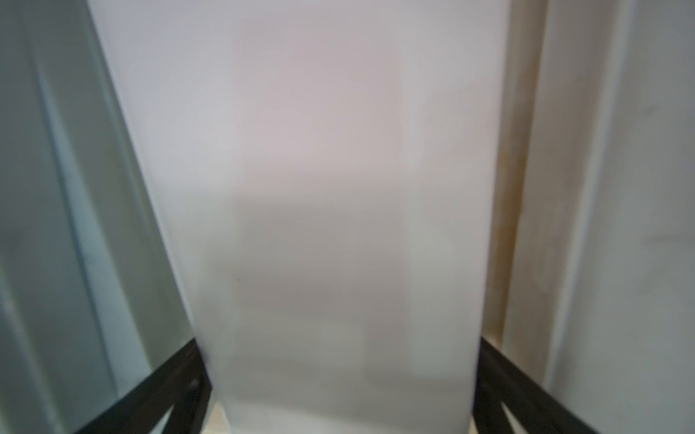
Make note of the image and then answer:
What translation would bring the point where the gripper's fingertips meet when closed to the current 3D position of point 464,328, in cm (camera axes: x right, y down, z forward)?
(3.6, -1.8, -2.4)

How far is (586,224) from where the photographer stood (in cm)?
8.9

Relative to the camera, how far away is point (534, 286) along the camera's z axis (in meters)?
0.097

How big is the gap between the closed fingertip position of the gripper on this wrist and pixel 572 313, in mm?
96

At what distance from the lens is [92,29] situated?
6.8 cm

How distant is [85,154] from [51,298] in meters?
0.037

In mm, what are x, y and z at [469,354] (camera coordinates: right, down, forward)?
(39, 41, 73)

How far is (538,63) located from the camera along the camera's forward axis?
0.246 ft

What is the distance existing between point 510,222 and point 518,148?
0.025 meters

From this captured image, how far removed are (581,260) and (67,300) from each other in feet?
0.566

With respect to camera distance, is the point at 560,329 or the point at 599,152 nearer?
the point at 599,152

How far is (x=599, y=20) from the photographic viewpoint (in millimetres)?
71

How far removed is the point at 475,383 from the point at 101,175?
0.132m

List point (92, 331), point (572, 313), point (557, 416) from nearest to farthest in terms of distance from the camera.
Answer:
point (557, 416) → point (92, 331) → point (572, 313)

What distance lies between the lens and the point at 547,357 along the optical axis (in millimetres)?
107

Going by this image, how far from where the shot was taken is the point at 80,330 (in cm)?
7.4

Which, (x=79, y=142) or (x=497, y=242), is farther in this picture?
(x=497, y=242)

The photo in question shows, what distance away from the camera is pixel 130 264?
0.080 meters

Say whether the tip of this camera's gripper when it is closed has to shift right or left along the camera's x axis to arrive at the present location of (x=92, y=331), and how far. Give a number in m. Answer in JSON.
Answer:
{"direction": "left", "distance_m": 0.080}

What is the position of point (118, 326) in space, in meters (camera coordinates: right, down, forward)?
(-0.074, 0.037, 0.081)

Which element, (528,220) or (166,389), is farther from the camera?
(528,220)

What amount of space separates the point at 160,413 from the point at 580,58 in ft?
0.510

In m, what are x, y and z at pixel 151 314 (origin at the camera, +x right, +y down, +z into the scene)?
(-0.068, 0.036, 0.088)

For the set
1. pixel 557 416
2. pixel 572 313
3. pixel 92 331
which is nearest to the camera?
pixel 557 416

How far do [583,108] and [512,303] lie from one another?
0.071 metres

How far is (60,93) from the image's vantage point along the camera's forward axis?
0.201 feet
